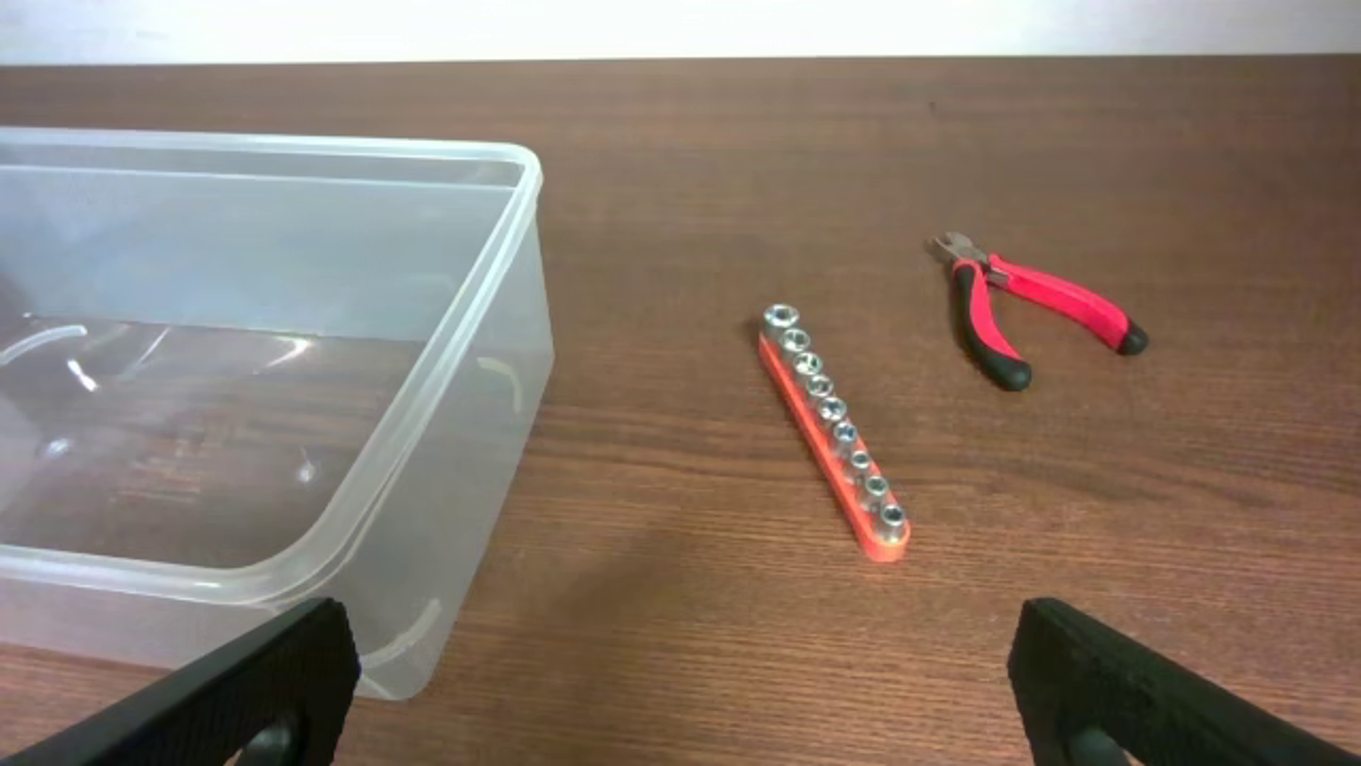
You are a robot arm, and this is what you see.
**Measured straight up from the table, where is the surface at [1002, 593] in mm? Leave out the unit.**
0

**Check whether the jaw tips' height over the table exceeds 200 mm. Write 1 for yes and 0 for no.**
0.

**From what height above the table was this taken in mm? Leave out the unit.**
227

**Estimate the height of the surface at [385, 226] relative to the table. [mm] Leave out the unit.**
63

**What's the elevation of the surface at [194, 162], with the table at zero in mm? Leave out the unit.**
86

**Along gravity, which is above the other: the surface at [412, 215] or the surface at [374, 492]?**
surface at [374, 492]

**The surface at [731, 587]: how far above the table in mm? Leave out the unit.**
0

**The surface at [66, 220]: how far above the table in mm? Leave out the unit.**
62

